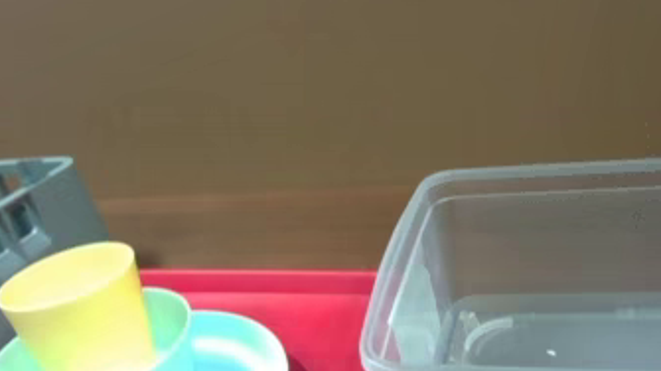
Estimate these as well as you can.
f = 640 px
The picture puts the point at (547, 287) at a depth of 384mm.
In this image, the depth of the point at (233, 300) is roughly 485mm.
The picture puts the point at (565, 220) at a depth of 357mm.
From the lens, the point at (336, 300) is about 457mm away.
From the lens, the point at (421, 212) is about 342mm away.
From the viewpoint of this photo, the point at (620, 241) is 356mm away.
